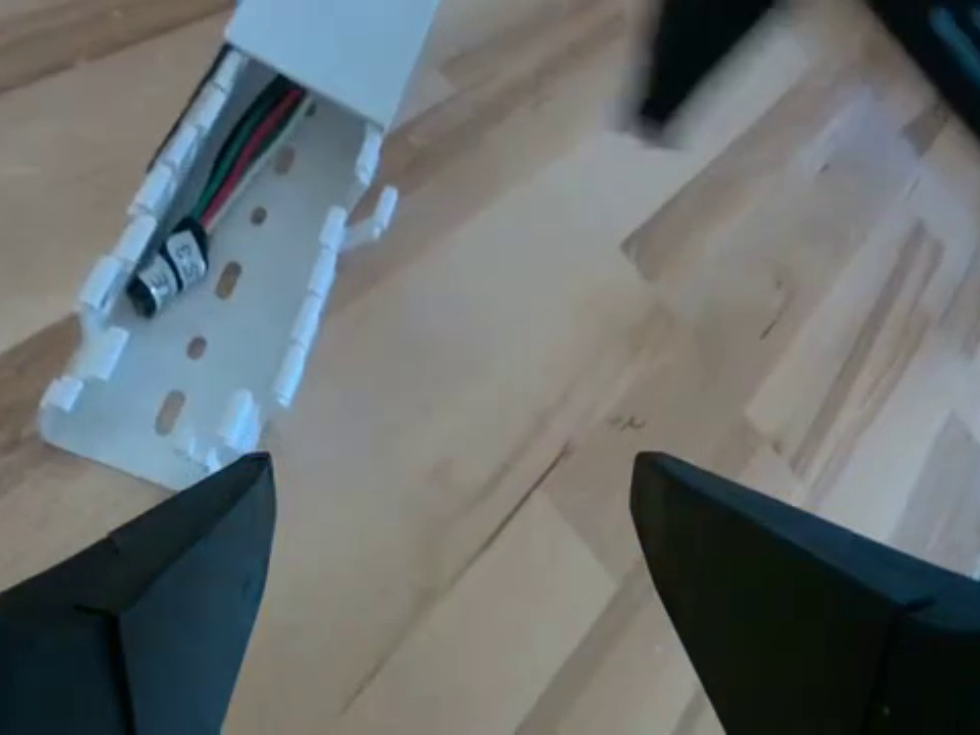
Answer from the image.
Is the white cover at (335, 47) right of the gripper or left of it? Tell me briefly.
Left for the white cover at (335, 47).
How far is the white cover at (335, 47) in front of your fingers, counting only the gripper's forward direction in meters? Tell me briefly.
0.104 m ahead.
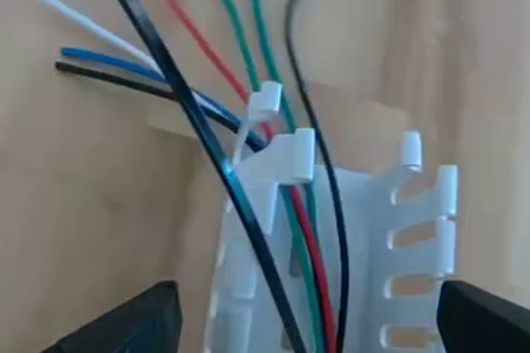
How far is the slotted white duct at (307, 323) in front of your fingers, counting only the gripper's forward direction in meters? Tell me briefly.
0.023 m ahead.
